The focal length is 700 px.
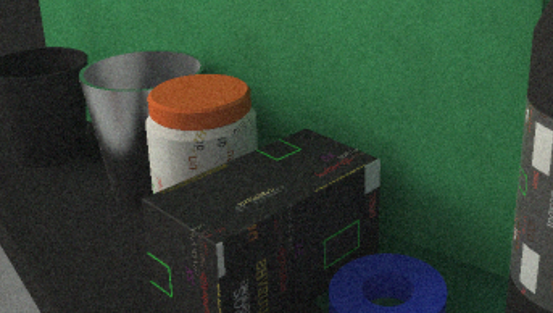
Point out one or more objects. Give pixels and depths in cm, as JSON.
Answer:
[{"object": "box", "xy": [260, 234], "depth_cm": 40.3}, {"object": "cup", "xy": [41, 104], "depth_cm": 60.8}]

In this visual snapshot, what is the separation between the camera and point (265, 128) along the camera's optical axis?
0.560 metres

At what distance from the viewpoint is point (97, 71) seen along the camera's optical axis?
1.854 feet

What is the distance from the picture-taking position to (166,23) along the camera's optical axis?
590 mm

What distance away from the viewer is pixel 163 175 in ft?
1.580

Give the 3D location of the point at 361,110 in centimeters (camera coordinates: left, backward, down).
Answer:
(-6.0, -48.8, -3.2)

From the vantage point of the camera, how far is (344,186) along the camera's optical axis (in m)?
0.440

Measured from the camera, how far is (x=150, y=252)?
1.456 ft

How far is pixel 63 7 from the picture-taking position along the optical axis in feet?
2.218

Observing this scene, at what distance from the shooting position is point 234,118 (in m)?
0.468
